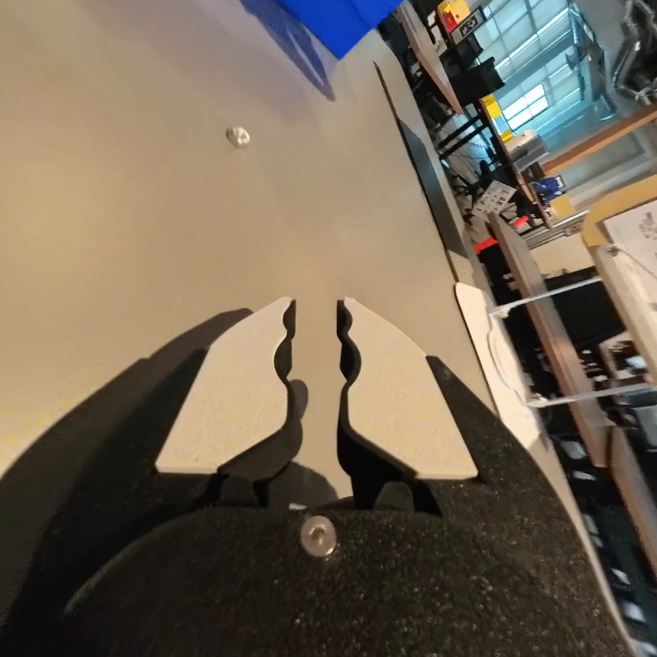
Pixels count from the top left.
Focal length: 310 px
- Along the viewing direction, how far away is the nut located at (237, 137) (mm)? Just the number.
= 195
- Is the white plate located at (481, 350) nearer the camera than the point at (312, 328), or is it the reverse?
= point at (312, 328)
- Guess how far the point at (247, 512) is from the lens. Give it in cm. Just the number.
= 5.2
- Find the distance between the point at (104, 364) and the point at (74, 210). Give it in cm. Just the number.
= 6.3
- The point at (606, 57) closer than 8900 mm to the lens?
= Yes
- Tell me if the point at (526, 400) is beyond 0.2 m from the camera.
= Yes
